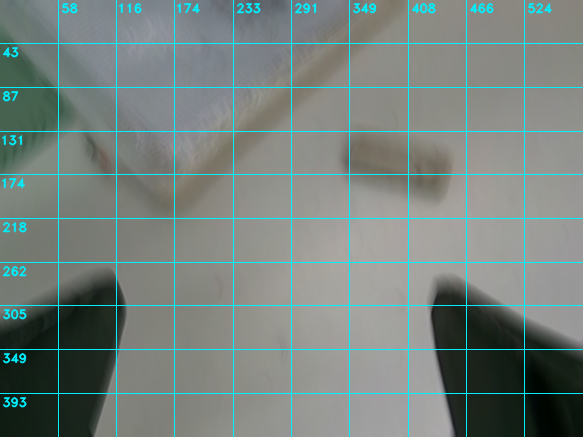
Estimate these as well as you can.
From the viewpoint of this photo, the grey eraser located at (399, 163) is 30.2 cm away.
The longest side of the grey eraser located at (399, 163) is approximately 5.6 cm.
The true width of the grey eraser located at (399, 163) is 2.2 cm.
